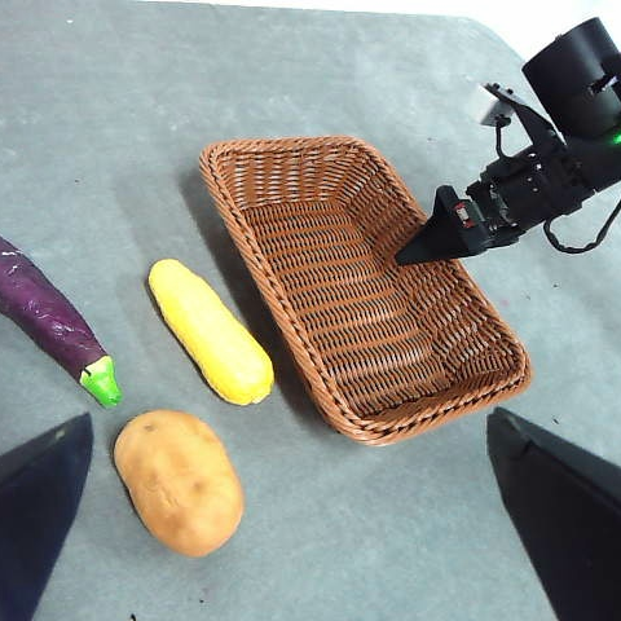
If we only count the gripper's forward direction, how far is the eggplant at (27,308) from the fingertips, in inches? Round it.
That'd be 10in.

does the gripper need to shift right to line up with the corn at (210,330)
no

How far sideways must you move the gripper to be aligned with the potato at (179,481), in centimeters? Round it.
Roughly 6cm to the left for the potato at (179,481).

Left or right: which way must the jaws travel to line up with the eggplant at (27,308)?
Looks like left.

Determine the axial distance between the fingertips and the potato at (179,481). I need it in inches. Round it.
Something like 6in.

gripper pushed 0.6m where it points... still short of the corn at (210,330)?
no

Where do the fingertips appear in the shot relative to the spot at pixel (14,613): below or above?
In the shot, the fingertips are above the spot at pixel (14,613).

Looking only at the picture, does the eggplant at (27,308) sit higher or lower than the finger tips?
The eggplant at (27,308) is higher in the picture.

